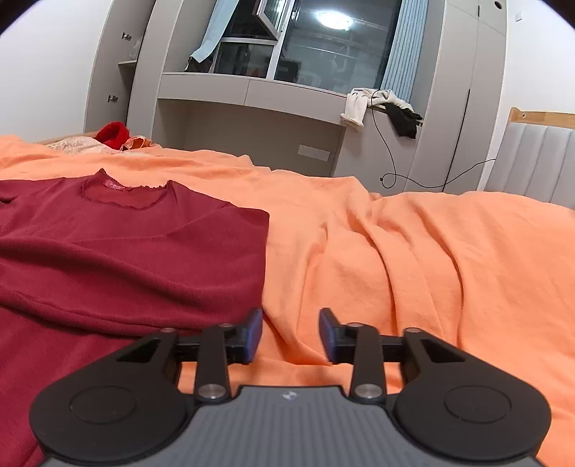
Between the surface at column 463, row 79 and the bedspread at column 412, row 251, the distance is 66.8 inches.
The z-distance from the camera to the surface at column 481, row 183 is 54.7 inches.
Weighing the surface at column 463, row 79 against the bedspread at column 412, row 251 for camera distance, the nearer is the bedspread at column 412, row 251.
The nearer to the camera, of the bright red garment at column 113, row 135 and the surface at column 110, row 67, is the bright red garment at column 113, row 135.
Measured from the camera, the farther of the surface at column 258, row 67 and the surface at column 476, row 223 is the surface at column 258, row 67.
